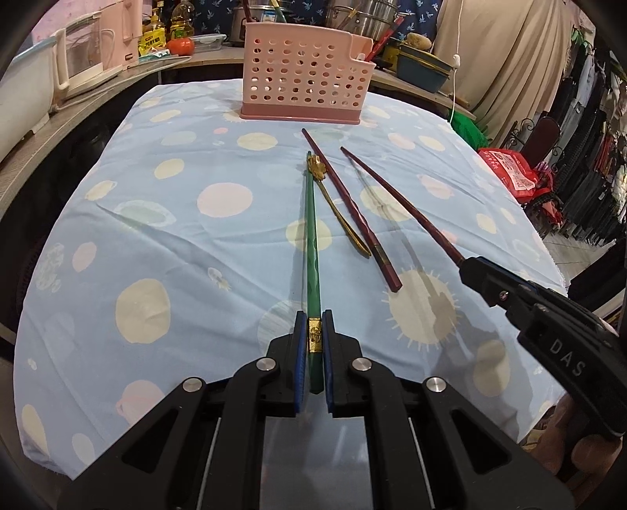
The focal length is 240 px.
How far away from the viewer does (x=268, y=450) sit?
9.5 cm

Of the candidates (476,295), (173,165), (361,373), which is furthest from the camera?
(173,165)

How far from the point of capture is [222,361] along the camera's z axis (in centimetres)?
12.0

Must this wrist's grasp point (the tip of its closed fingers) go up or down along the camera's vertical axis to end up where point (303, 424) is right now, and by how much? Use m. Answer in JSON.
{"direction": "down", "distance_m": 0.057}

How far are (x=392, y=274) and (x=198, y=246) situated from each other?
144mm

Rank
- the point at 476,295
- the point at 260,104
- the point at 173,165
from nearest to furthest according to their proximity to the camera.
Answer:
the point at 476,295, the point at 173,165, the point at 260,104

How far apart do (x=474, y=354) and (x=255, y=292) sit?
0.170 metres

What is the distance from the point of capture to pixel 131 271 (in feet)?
0.452

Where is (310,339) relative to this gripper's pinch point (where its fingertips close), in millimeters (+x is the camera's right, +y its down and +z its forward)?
(-1, 7, -16)

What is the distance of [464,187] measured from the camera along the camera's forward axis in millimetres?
285

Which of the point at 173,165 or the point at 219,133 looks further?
the point at 219,133

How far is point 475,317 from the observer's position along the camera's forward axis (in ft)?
0.537

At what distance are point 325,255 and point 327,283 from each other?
2.3 centimetres

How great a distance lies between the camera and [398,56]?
61.8 centimetres

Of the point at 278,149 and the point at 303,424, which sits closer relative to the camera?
the point at 303,424

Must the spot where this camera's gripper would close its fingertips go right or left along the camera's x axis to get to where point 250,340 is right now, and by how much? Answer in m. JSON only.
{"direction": "left", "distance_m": 0.037}

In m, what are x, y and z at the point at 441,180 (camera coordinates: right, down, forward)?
(0.170, -0.098, 0.278)

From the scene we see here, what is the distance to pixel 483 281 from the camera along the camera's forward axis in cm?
12.1

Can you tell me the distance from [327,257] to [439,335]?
0.333ft

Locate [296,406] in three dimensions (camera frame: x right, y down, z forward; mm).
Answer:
(-6, 48, 65)

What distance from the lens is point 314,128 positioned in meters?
0.298

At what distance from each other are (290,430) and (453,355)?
0.399 ft

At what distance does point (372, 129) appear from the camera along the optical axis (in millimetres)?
329

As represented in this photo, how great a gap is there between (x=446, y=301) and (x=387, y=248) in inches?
2.57

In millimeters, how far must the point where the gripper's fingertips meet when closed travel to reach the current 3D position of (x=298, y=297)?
25

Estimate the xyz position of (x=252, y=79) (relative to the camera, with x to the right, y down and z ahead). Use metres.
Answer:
(-0.083, -0.235, 0.254)
